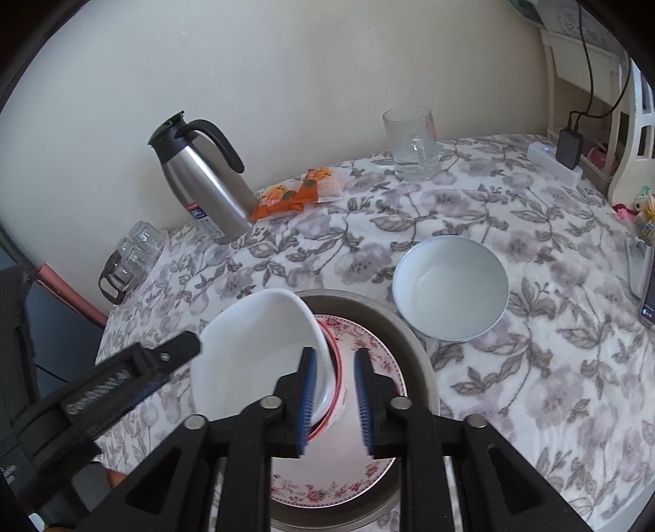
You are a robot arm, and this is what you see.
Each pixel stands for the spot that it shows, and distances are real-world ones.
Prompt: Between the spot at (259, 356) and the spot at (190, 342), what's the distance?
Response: 6.0 cm.

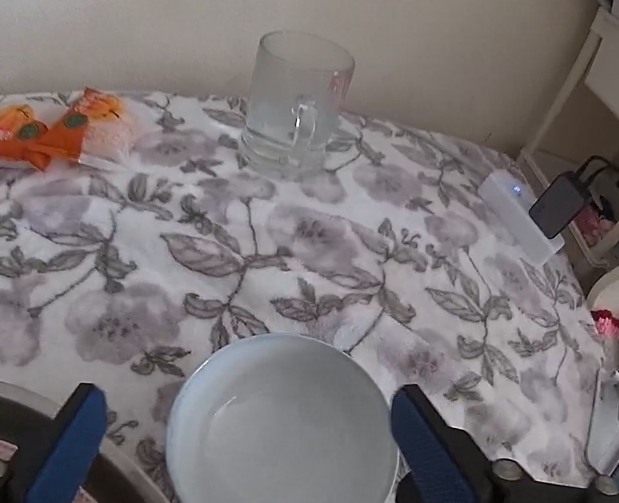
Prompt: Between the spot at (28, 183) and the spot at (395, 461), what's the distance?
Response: 34.4 cm.

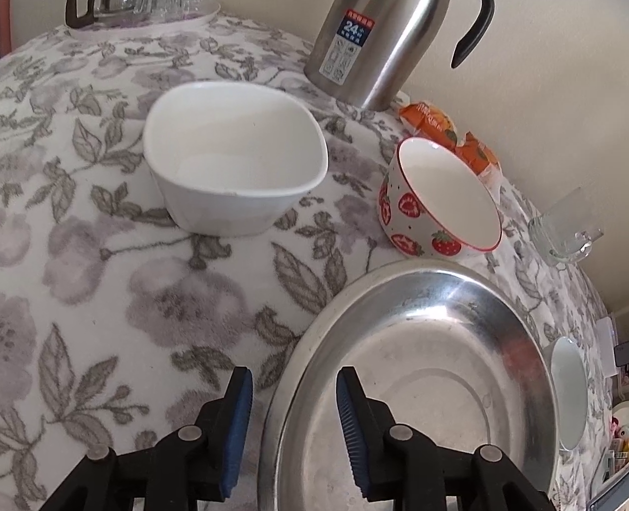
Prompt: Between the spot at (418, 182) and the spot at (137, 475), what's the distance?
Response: 30.6 cm.

